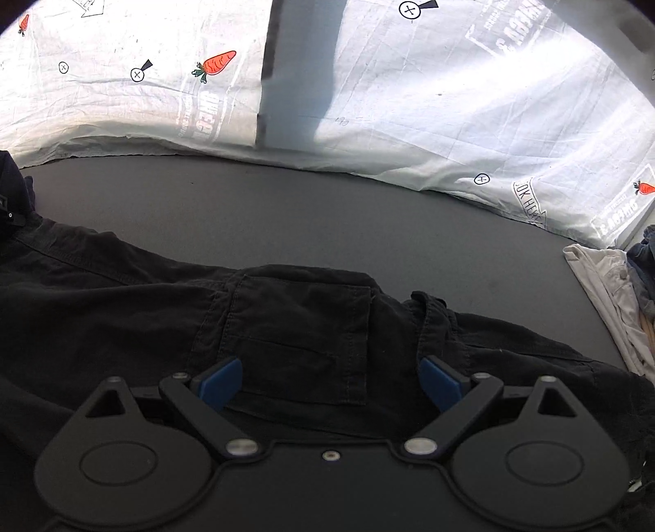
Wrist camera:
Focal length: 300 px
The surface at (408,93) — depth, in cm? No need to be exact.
Roughly 33 cm.

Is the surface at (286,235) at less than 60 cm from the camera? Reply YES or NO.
YES.

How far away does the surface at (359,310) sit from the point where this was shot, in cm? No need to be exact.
It's 22 cm away.

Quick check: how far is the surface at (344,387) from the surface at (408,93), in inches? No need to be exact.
Approximately 14 in.

